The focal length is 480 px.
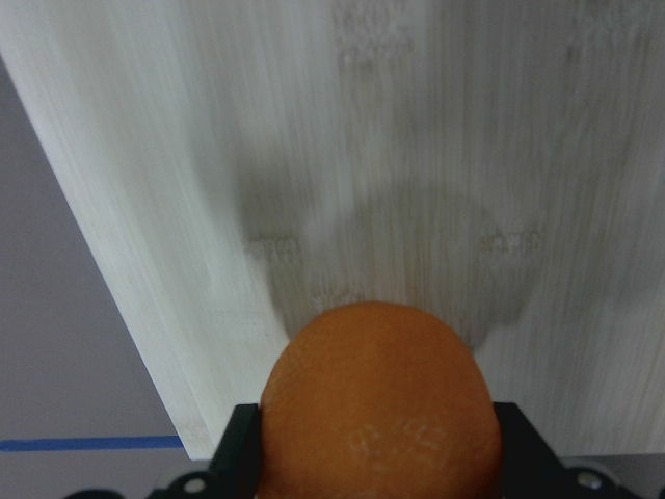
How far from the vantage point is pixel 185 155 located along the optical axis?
0.138m

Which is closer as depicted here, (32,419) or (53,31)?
(53,31)

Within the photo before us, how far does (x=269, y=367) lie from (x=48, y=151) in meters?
0.104

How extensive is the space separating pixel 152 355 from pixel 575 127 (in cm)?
16.4

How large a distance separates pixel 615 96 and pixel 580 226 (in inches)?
1.51

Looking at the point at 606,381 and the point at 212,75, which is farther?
the point at 606,381

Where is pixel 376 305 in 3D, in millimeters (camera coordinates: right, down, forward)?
(13, 18, 156)

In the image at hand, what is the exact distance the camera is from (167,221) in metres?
0.151

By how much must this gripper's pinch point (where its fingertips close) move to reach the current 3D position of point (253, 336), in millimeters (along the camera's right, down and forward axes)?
(-43, -26, 15)

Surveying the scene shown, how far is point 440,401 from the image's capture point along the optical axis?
4.89 inches

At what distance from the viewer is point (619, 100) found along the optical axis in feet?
0.399

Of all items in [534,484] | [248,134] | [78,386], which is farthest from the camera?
[78,386]

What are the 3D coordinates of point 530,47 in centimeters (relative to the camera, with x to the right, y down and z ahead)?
(4.7, -4.9, 11.7)

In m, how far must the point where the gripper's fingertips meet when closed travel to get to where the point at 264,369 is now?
0.048

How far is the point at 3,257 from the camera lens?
0.574 ft

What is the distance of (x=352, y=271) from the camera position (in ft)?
0.515

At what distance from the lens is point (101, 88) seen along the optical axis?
0.425 ft

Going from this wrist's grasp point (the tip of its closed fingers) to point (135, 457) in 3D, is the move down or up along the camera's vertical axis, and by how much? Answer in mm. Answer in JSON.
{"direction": "down", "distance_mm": 48}

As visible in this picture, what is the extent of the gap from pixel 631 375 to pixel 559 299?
0.161 feet

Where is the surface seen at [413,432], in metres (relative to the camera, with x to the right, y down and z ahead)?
(0.019, 0.045, 0.118)

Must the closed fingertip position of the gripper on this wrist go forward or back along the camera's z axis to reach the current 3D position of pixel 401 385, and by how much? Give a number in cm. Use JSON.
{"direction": "back", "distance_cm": 3.5}

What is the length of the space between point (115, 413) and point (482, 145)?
0.201 meters

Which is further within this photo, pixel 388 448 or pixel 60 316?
pixel 60 316

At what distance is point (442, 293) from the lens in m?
0.160

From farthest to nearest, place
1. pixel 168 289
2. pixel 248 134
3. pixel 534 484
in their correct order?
pixel 168 289 → pixel 248 134 → pixel 534 484

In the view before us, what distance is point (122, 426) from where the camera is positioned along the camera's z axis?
231mm

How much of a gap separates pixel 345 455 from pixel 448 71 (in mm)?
99
